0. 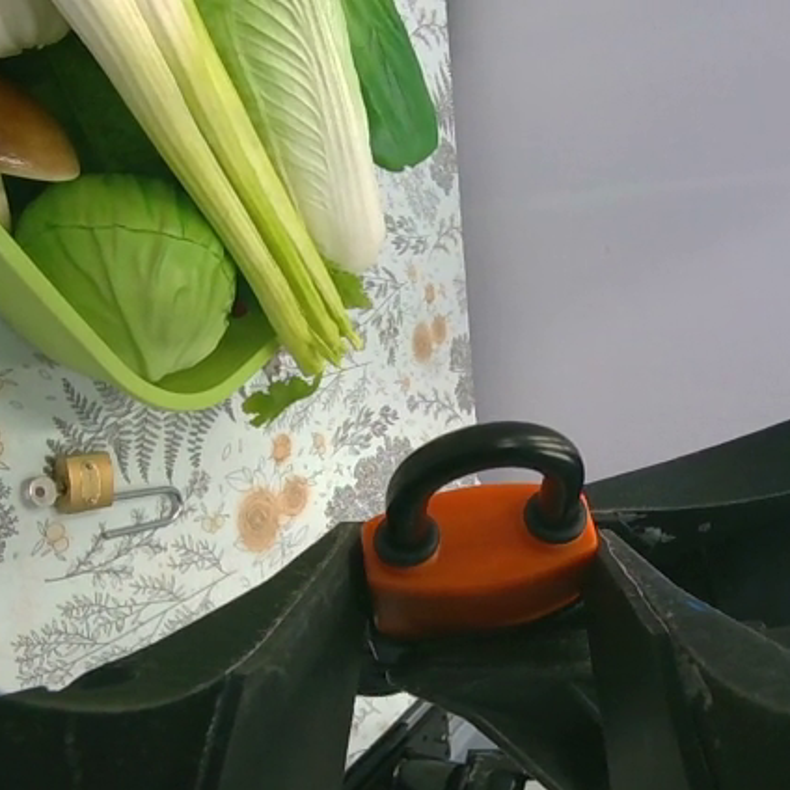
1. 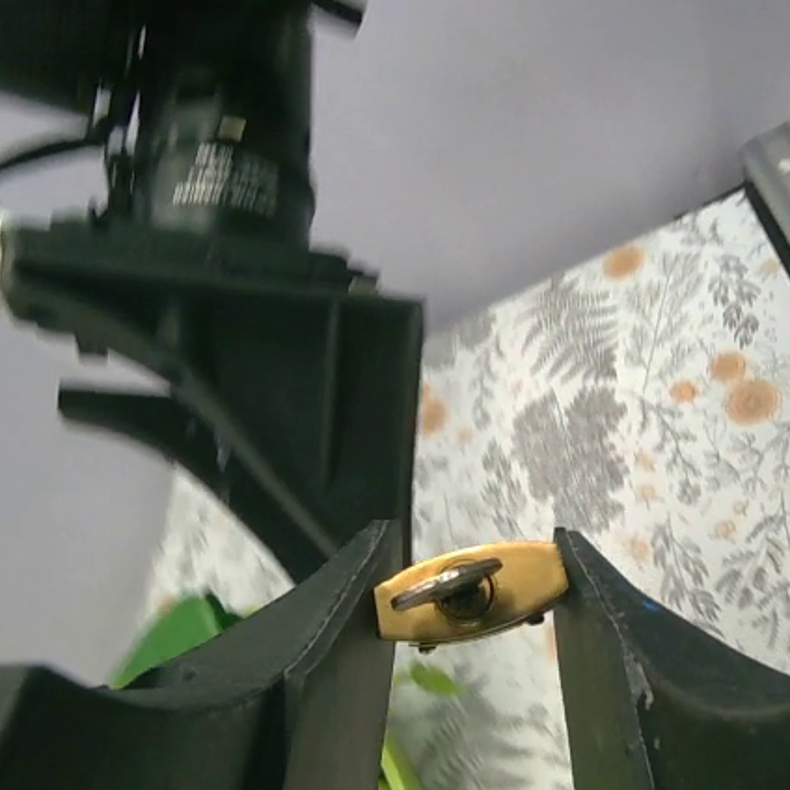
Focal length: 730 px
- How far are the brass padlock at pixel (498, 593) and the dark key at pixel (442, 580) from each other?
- 0.9 centimeters
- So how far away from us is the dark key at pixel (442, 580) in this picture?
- 10.8 centimeters
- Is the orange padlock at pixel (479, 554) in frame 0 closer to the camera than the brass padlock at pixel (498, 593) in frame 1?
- No
